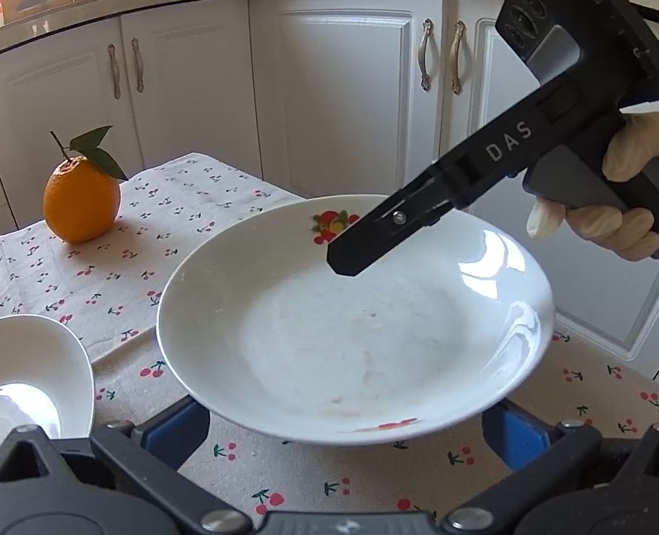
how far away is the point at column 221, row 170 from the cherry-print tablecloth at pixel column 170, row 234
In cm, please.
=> 14.4
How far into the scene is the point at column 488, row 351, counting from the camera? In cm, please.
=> 16.4
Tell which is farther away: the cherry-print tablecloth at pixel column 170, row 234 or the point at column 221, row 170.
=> point at column 221, row 170
